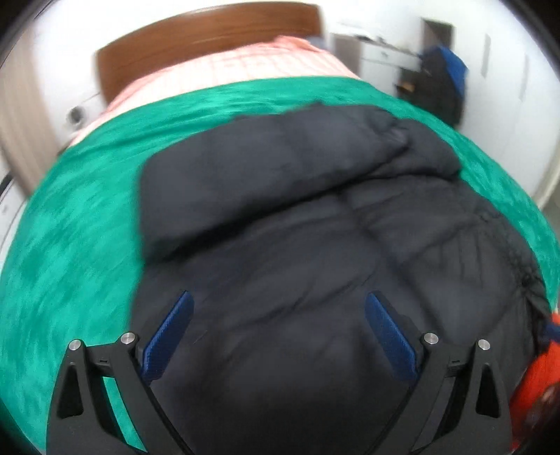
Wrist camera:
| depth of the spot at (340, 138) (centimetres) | 24 |
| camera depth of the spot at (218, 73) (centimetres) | 96 |
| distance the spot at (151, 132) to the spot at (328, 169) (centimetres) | 50 |
